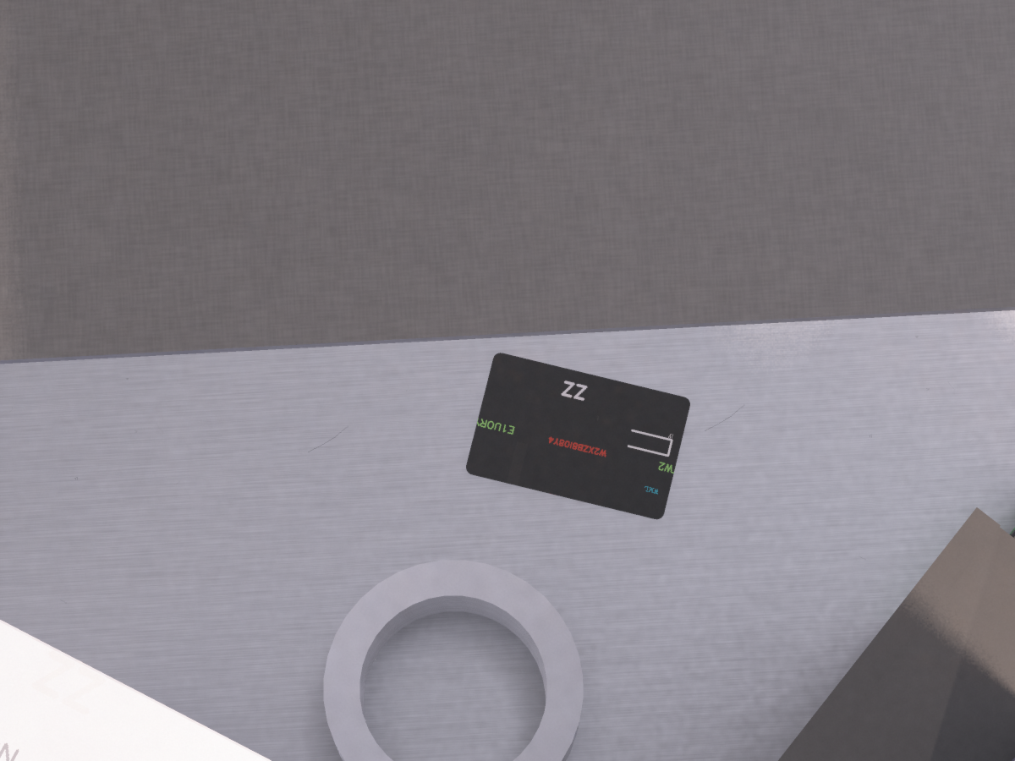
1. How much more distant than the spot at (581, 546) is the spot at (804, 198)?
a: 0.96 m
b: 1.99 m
a
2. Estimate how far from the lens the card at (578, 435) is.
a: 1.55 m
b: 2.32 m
a
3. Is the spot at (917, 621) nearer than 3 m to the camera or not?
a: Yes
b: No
a
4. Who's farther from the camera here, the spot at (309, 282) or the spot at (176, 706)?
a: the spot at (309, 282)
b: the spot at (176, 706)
a
